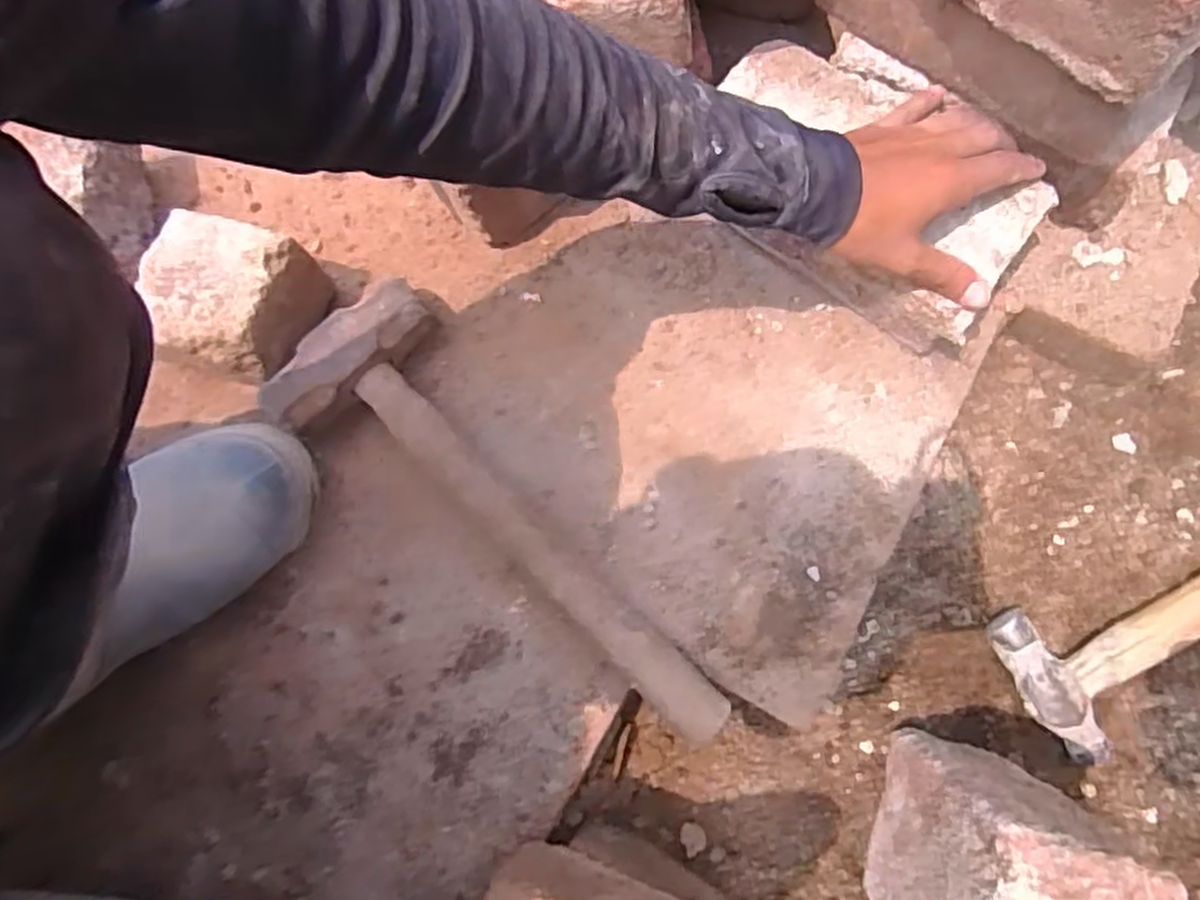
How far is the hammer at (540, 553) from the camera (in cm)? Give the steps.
Edges: (273, 376), (730, 718)
True span parallel to the image plane ≈ 35.4 cm
Span in the image = √((730 − 273)² + (718 − 376)²) = 571 px
Focal length ≈ 770 px
Depth = focal length × true span / span in the image = 770 × 35.4 / 571 = 47.7 cm
